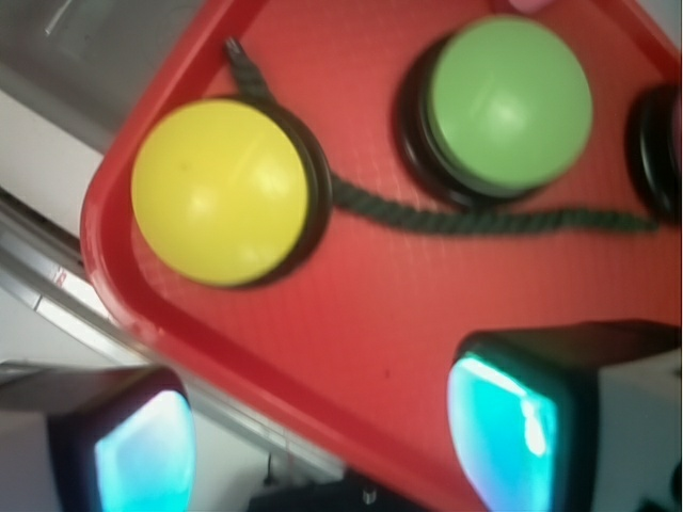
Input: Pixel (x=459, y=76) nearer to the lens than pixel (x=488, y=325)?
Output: yes
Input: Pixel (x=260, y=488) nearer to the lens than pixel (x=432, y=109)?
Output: no
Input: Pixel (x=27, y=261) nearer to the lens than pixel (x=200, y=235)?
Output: no
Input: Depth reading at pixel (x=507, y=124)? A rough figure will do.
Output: Somewhere near 0.13 metres.
